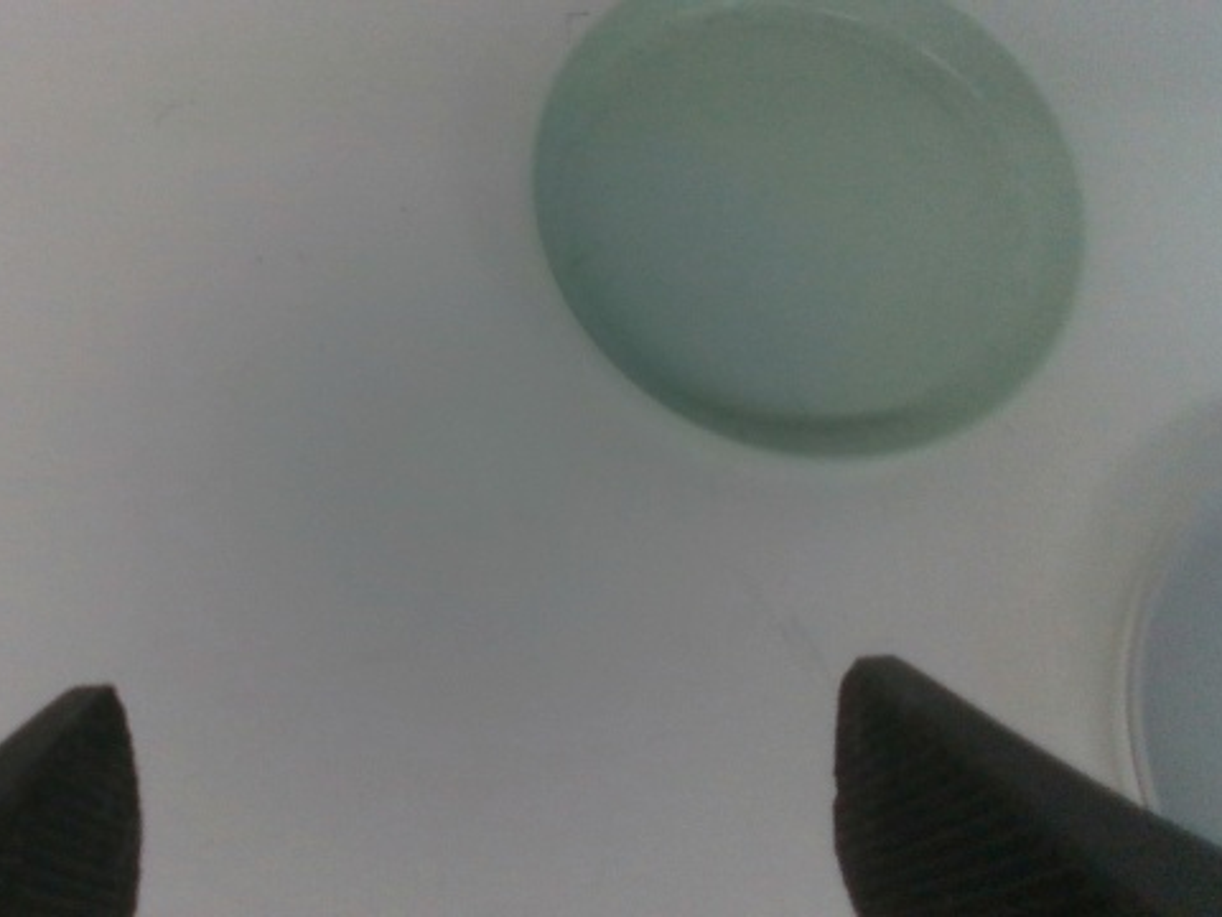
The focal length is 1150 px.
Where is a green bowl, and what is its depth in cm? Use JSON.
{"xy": [808, 217], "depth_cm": 40.2}
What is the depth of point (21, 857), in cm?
9.0
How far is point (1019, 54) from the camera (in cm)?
42.8
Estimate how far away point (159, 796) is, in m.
0.342
